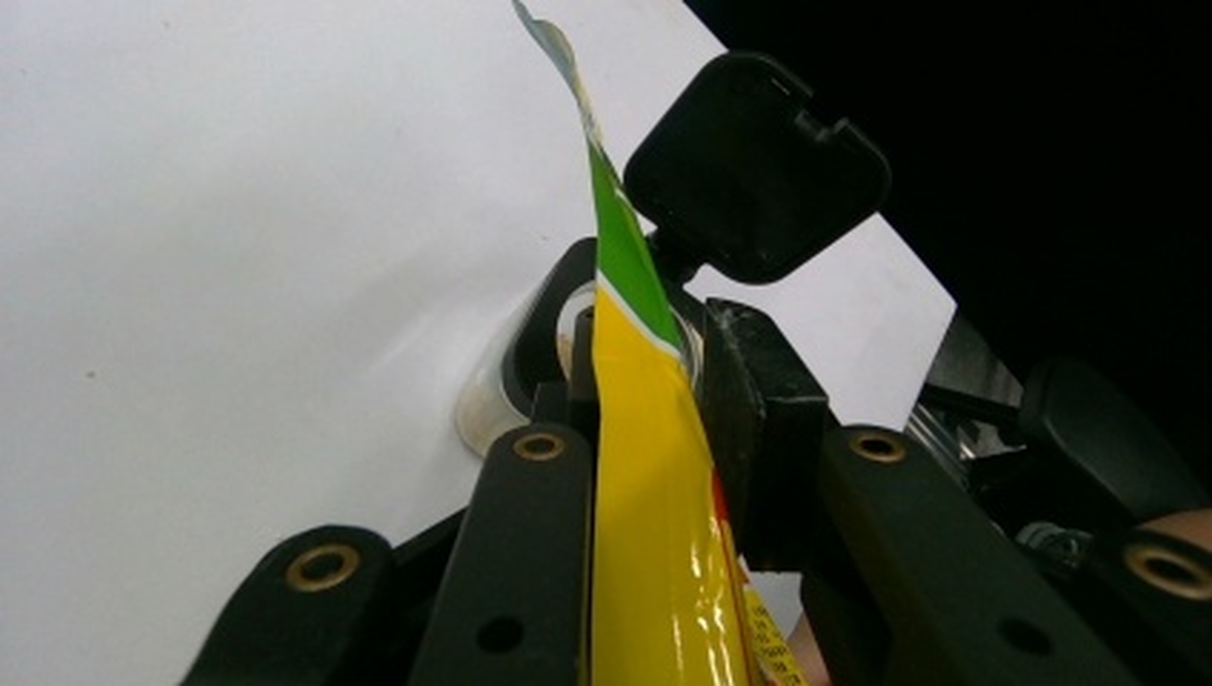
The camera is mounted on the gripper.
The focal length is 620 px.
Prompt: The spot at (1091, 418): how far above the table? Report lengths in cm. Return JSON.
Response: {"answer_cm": 6.9}

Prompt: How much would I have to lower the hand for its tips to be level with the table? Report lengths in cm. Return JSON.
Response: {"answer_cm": 17.3}

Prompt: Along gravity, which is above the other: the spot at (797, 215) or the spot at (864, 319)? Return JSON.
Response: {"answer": "spot at (797, 215)"}

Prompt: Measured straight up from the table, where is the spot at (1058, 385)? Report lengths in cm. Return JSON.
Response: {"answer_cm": 6.8}

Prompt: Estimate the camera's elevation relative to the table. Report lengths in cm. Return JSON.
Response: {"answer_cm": 26.2}

